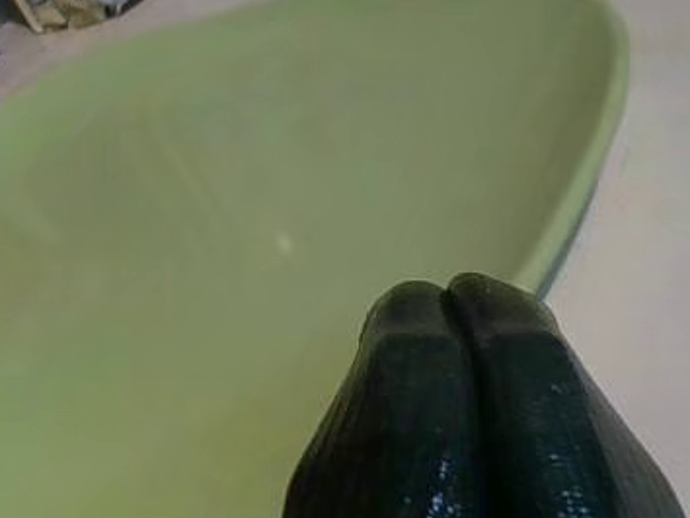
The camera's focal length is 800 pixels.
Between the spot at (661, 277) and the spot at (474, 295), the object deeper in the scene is the spot at (661, 277).
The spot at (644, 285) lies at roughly 4.8 inches from the camera.
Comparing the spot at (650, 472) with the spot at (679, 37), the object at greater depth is the spot at (679, 37).
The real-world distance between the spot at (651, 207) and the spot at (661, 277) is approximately 0.7 inches.
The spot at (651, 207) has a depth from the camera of 5.2 inches.
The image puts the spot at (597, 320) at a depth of 4.7 inches.
